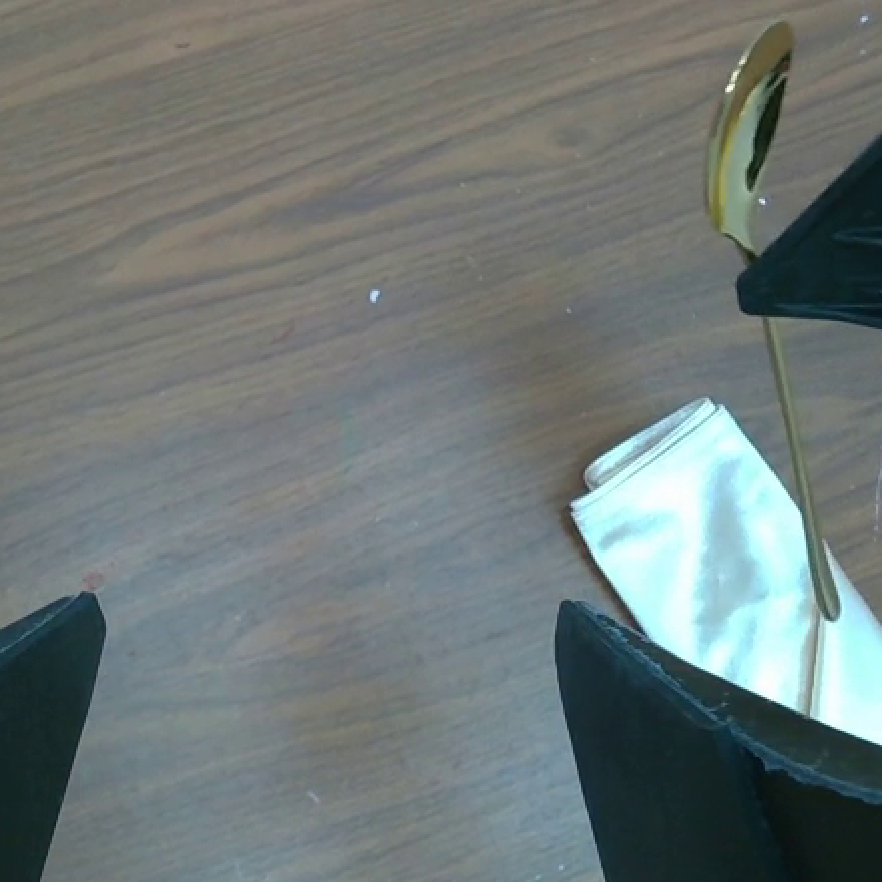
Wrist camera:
To line the gripper up with the napkin located at (688, 521), it needs to move 14.0 centimetres right.
The fingertips would come level with the napkin located at (688, 521) after a forward move of 12.2 centimetres.
Projected onto the approach axis, the distance from the fingertips to the gold spoon located at (754, 89) comes to 12.7 centimetres.
With respect to the fingers, the gold spoon located at (754, 89) is located on the right.
